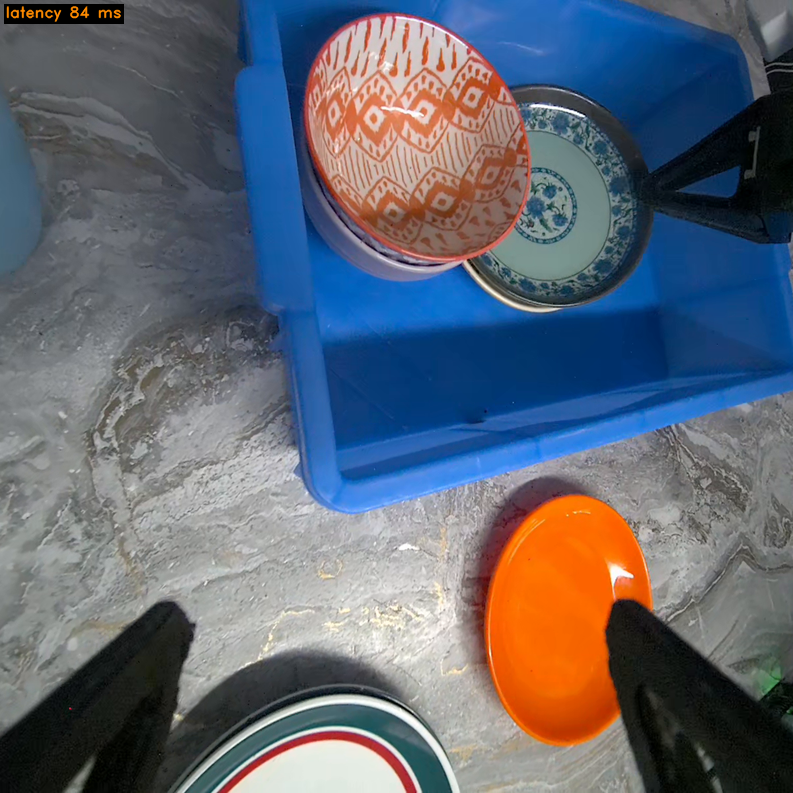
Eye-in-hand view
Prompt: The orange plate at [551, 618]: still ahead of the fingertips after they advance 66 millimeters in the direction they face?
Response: Yes

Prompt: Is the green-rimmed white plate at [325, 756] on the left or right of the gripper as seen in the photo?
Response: Left

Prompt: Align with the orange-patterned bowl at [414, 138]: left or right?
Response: Right

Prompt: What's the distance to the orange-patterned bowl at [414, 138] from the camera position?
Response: 259 millimeters

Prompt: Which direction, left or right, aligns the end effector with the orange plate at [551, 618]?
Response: Right

